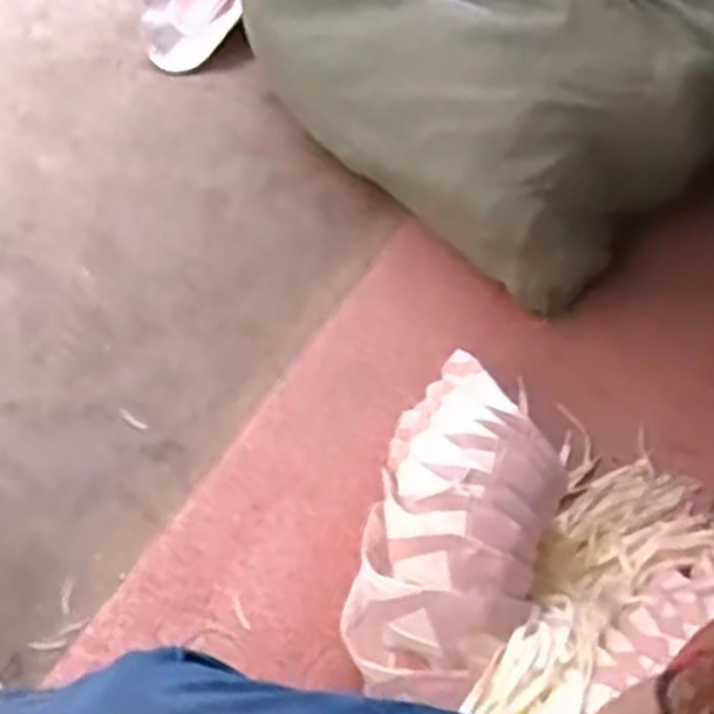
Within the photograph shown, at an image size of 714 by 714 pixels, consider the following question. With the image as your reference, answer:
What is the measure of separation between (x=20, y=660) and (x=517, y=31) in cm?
87.8

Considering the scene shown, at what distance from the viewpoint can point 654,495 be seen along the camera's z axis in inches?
42.83

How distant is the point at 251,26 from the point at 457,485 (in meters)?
0.815

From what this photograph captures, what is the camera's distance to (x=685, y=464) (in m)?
1.108

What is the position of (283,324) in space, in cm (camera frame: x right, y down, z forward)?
(-9.7, -4.3, 122.3)

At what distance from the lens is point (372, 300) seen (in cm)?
120.6

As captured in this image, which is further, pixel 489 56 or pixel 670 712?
pixel 489 56

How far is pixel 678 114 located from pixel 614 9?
152 millimetres

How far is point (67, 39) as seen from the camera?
1.510 m

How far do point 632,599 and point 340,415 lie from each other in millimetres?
381

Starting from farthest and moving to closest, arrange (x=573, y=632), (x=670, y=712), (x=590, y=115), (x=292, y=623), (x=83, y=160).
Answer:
(x=83, y=160)
(x=590, y=115)
(x=292, y=623)
(x=573, y=632)
(x=670, y=712)

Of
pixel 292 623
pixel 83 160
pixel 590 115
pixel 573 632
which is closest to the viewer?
pixel 573 632

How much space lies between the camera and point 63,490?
3.352 feet

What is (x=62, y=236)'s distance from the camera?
1.266m

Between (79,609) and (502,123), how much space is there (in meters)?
0.720

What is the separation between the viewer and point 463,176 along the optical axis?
116.4 centimetres

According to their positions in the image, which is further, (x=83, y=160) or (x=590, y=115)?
(x=83, y=160)

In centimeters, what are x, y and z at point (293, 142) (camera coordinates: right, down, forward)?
(-9.4, -31.8, 137.2)

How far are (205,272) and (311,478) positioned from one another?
35.6cm

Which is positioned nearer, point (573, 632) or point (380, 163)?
point (573, 632)

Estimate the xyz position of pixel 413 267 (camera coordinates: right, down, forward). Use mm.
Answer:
(75, -119, 1238)

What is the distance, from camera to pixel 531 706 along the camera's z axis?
0.776m

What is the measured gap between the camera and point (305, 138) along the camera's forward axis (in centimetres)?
136.1
